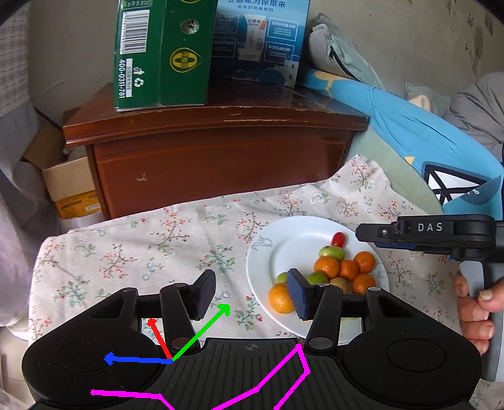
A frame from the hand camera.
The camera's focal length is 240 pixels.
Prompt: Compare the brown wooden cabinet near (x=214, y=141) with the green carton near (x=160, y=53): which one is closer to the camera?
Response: The green carton

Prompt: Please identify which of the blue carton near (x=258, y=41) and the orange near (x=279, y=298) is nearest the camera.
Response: The orange

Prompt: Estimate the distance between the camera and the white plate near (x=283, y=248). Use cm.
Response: 32.6 centimetres

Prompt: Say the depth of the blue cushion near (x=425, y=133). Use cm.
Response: 28.2 centimetres

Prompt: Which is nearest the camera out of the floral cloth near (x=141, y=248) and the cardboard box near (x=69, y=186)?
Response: The floral cloth

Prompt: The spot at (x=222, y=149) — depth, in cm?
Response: 32.4 centimetres

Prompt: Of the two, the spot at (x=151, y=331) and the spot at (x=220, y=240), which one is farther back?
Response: The spot at (x=220, y=240)

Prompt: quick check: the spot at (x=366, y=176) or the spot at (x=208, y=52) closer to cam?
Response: The spot at (x=208, y=52)

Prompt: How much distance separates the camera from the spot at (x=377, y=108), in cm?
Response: 35.5 centimetres

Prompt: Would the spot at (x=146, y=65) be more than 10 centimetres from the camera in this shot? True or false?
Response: True

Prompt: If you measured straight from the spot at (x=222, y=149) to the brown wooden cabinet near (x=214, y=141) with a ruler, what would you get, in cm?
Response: 1.9 centimetres

